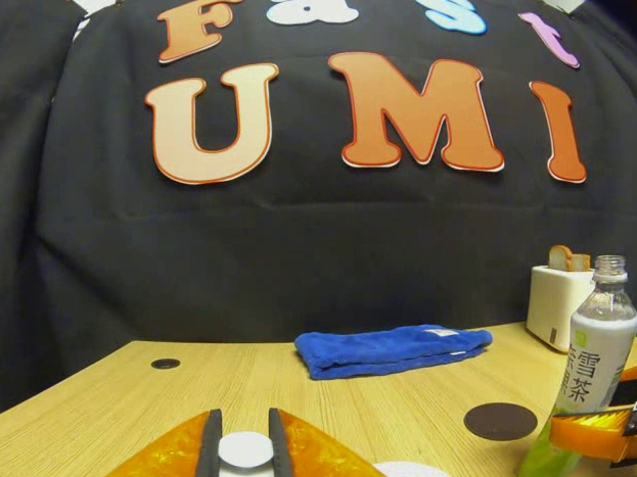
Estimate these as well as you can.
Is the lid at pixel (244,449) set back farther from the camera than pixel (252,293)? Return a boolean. False
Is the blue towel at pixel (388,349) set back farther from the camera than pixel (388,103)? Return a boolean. False
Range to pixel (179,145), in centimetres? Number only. 65.7
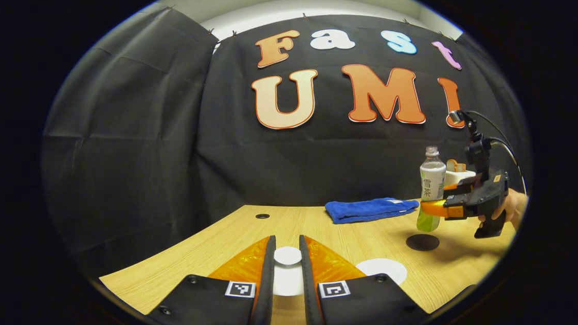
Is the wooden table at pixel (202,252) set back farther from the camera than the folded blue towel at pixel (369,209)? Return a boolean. False
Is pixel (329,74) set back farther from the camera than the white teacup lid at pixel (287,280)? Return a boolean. True
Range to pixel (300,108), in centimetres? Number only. 68.6
